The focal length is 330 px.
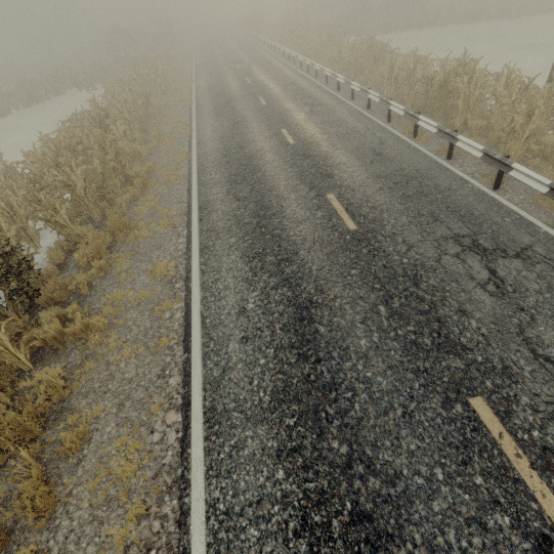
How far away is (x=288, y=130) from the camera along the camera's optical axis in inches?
500

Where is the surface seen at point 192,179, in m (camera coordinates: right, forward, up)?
(-2.83, 10.82, 3.27)

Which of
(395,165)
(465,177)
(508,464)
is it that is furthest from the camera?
(395,165)

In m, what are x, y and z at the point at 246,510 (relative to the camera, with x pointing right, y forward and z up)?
(-0.35, 3.81, -2.62)

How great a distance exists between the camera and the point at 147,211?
9.88 metres

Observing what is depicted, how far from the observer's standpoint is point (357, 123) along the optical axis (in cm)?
1249

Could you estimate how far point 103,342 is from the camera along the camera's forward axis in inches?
245

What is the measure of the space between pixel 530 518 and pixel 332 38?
29210 mm

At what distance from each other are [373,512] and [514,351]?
9.67 ft

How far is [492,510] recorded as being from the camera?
343 centimetres

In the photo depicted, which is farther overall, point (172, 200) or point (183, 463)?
point (172, 200)

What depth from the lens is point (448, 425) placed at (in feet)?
13.4

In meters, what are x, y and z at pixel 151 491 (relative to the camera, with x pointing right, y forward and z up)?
(-1.59, 4.27, -2.69)

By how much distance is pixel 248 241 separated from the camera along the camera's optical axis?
7.61m

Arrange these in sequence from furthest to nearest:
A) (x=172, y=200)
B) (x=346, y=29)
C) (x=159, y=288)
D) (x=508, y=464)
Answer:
(x=346, y=29)
(x=172, y=200)
(x=159, y=288)
(x=508, y=464)

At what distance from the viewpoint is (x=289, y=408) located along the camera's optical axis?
15.0ft

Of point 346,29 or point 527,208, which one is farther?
point 346,29

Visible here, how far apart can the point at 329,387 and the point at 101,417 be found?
3.48 m

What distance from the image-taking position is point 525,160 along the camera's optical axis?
29.9 ft

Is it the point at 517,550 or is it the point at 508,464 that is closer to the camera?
the point at 517,550

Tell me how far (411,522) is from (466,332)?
107 inches
